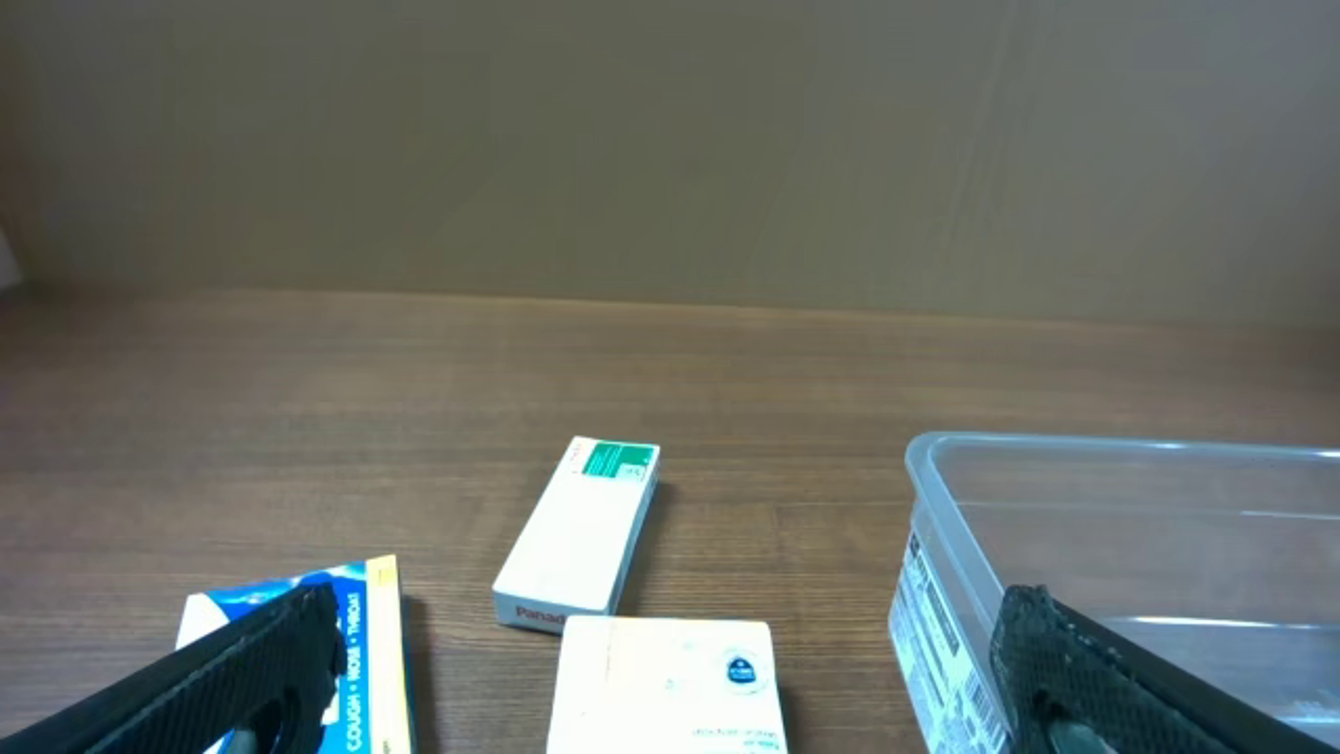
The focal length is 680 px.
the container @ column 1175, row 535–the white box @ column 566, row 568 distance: 26.9 centimeters.
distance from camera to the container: 29.7 centimeters.
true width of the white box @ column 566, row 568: 5.2 centimeters.
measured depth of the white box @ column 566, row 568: 30.0 centimeters.
